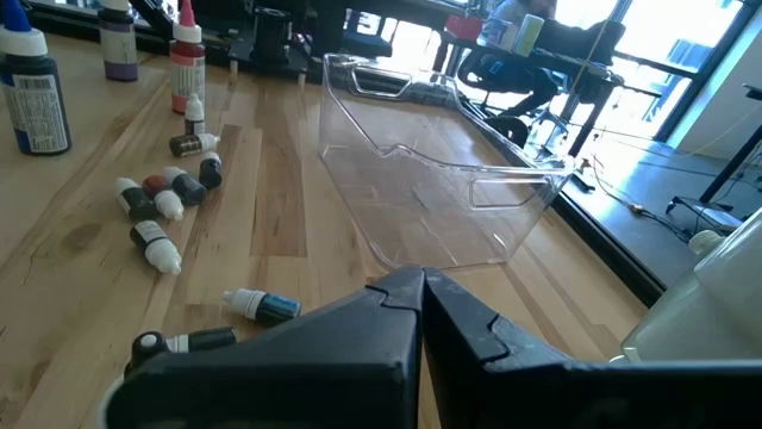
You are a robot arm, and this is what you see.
**Question:** Along the tool's pointing axis, how far past the tip is the red-capped bottle seen at (186, 47)? Use a full sentence.
**Answer:** The approach-axis offset between the TCP and the red-capped bottle seen at (186, 47) is 0.353 m.

**Question:** What left-right and up-down translation of the end effector aligns it with the red-capped bottle seen at (186, 47), leaving depth alone? Use a full sentence.
**Answer:** The sideways and vertical offset from the gripper's axis to the red-capped bottle seen at (186, 47) is 0.230 m to the left and 0.079 m up.

**Question:** From the tips of the fingers, how far forward along the approach axis is the blue-tipped bottle seen at (30, 79)? Use a full sentence.
**Answer:** The approach-axis offset between the TCP and the blue-tipped bottle seen at (30, 79) is 0.209 m.

**Question:** Tell me the sideways distance I'd have to cover to line up with the blue-tipped bottle seen at (30, 79). Use a full sentence.
**Answer:** The TCP must translate sideways to align with the blue-tipped bottle seen at (30, 79), by 0.282 m to the left.

